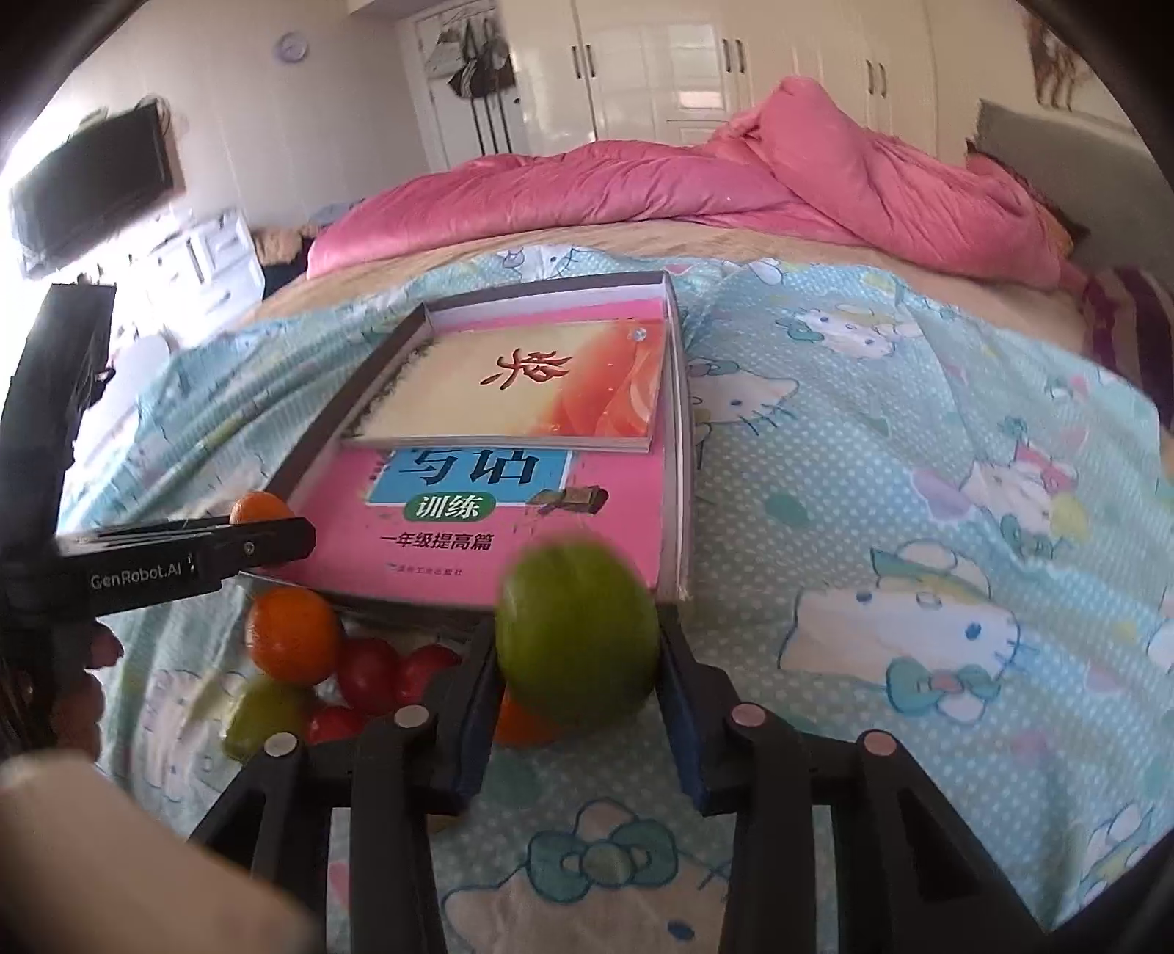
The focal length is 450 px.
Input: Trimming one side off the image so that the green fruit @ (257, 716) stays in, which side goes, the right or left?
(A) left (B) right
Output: (B) right
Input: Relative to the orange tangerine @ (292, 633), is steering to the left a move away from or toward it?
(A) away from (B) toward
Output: (B) toward
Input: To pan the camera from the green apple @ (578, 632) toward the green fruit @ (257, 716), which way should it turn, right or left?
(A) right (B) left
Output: (B) left
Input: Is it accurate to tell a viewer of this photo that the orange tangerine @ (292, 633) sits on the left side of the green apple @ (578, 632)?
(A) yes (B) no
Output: (A) yes
